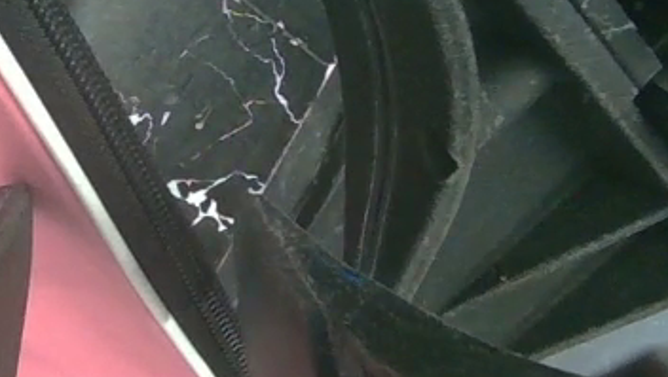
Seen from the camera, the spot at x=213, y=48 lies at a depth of 33.2cm.
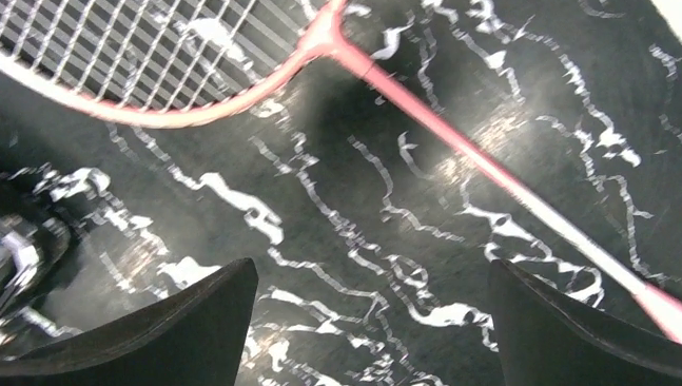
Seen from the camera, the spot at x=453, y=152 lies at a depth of 22.3cm.
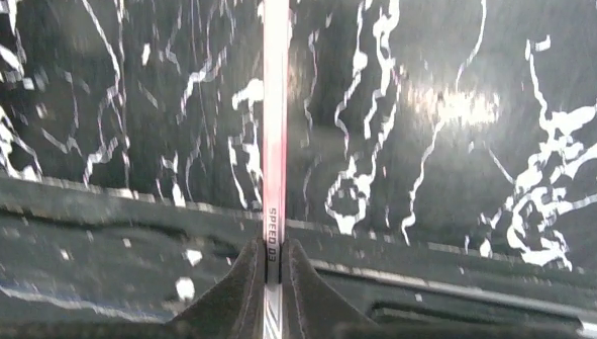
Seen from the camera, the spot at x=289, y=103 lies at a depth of 23.9cm.
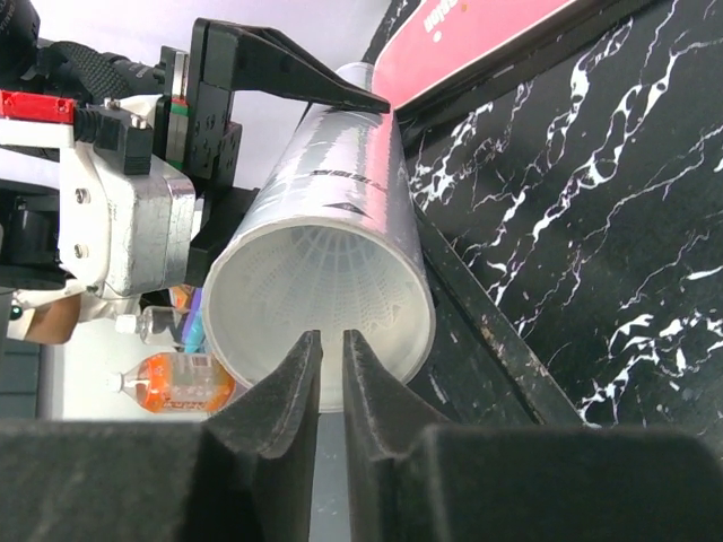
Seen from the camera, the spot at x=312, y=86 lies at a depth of 23.1cm.
